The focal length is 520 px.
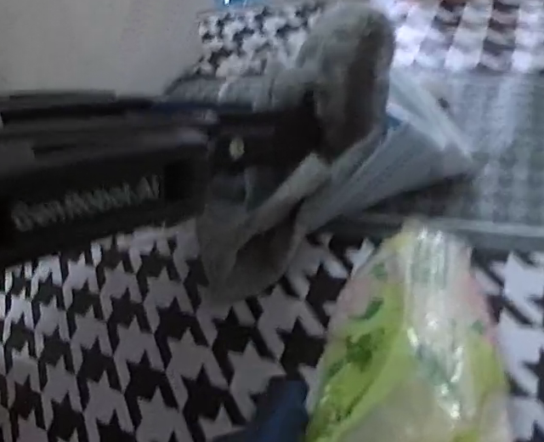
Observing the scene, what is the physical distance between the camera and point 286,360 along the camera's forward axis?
5.52 inches

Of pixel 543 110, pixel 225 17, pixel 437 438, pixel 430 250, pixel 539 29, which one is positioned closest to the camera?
pixel 437 438

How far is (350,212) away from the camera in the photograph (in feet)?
0.565

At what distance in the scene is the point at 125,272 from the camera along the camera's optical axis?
19.0 centimetres

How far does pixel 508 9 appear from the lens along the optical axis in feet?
0.926

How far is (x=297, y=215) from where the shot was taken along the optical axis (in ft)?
0.505

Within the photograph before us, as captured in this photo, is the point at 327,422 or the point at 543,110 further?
the point at 543,110

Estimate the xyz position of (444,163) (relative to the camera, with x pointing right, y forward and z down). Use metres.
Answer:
(0.058, 0.170, -0.020)

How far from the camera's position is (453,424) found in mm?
86

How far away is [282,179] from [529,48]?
0.175 meters

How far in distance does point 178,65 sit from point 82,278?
0.449ft

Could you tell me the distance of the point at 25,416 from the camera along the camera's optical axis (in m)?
0.154

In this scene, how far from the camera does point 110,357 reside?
0.161 meters

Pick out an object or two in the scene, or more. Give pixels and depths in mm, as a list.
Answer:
- green tissue pack [421, 397]: 90 mm

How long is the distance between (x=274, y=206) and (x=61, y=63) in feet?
0.424

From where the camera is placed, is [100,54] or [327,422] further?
[100,54]

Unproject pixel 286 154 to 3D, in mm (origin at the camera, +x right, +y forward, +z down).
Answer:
(3, 137, -17)

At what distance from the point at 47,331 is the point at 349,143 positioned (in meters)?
0.129
